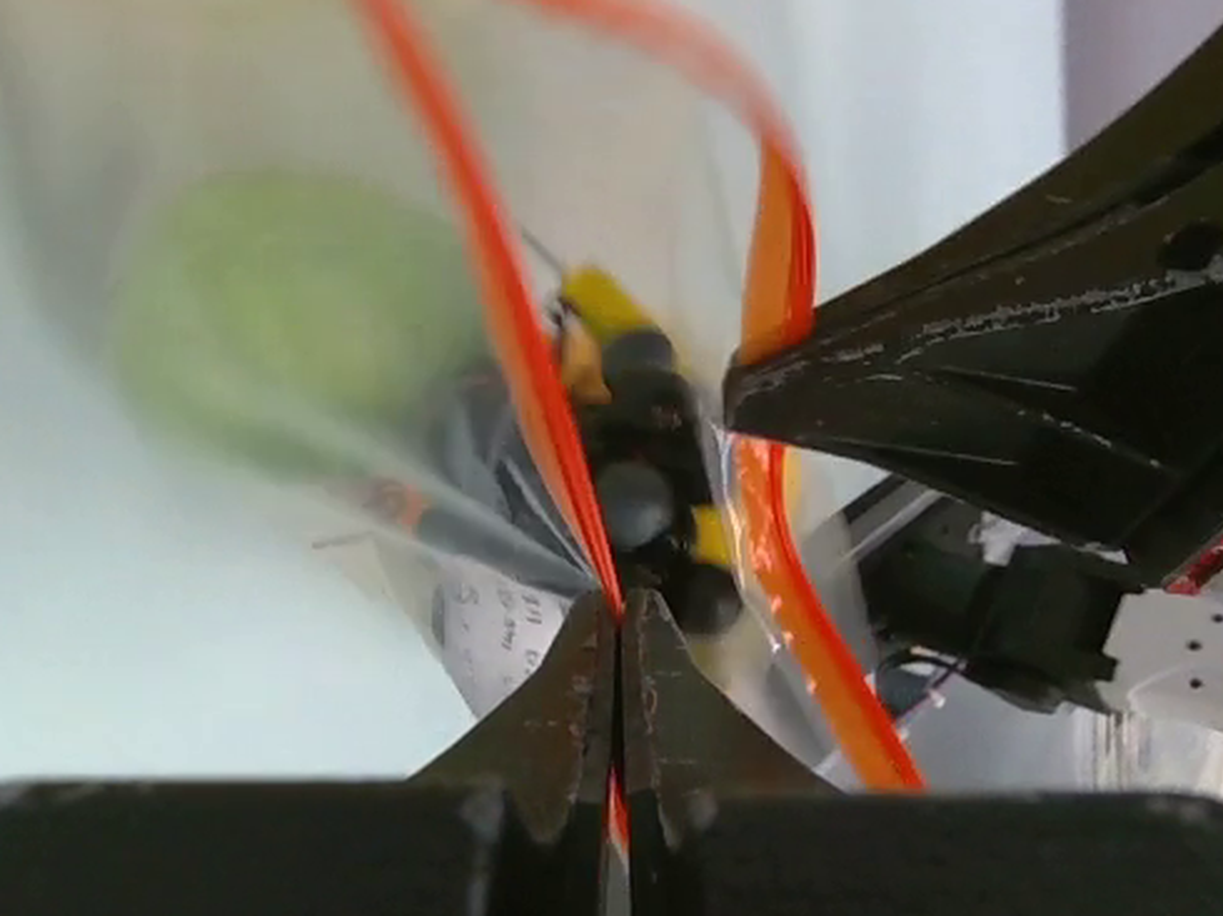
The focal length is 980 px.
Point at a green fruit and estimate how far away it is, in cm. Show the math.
Location: (298, 308)
Endpoints: (128, 265), (459, 368)
Apparent size = sqrt((459 - 128)^2 + (368 - 265)^2) = 347 px
True size ≈ 11.3 cm
Depth = focal length * true size / apparent size = 980 * 11.3 / 347 = 31.9 cm
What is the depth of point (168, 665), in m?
0.32
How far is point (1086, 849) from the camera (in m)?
0.03
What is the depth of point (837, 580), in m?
0.58
